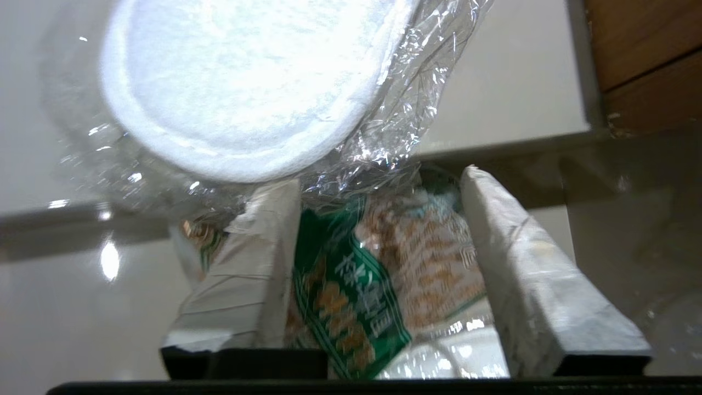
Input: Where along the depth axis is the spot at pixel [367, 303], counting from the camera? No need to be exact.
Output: Approximately 289 millimetres.
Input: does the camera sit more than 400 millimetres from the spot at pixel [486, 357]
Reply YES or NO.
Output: NO.
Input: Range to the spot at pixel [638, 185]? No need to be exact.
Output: Approximately 259 millimetres.
